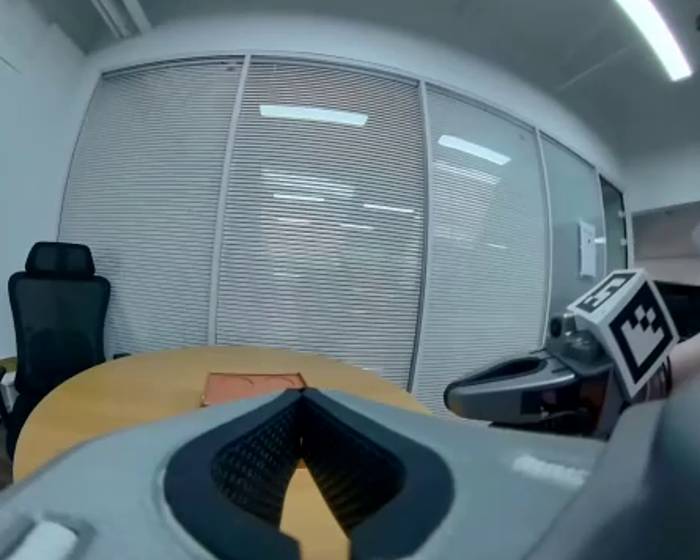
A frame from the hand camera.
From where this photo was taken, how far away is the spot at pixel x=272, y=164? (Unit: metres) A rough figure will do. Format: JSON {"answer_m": 1.09}
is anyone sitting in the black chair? No, the chair is empty.
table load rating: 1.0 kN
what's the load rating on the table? 1.0 kN
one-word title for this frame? Office
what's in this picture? A wrist-camera view of a gripper in front of a round wooden table in an office, with an office chair on the left, a second gripper carrying a marker cube on the right, and glass partitions with blinds behind.
